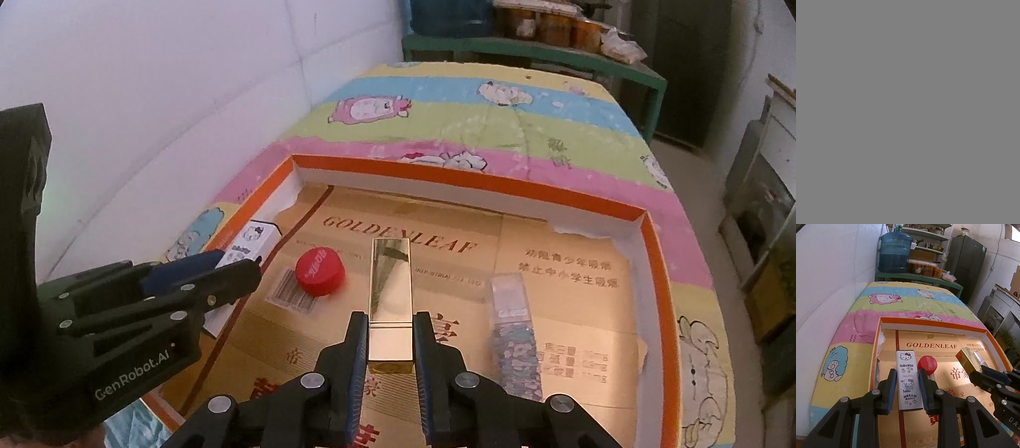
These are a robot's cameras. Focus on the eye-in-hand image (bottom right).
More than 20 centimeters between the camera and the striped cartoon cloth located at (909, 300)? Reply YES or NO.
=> YES
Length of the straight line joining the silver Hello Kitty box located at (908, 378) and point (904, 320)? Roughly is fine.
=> roughly 13 centimeters
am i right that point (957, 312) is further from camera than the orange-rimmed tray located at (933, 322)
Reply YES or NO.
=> YES
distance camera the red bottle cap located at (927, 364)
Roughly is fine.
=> roughly 15 centimeters
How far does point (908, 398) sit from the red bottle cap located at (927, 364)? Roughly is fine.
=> roughly 7 centimeters
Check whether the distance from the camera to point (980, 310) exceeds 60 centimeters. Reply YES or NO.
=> YES
